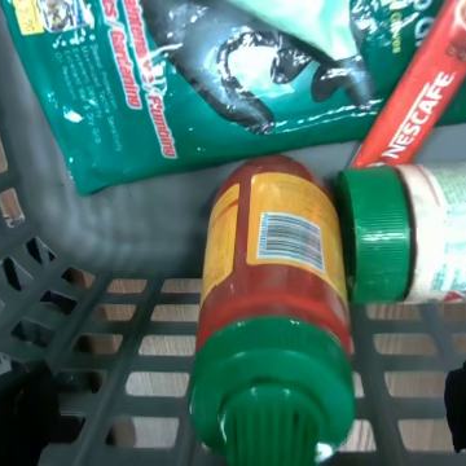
the green lid located at column 374, row 211 approach-axis distance ahead of gripper = 4.0 inches
lateral correction for the green lid located at column 374, row 211 = Right 2.0 inches
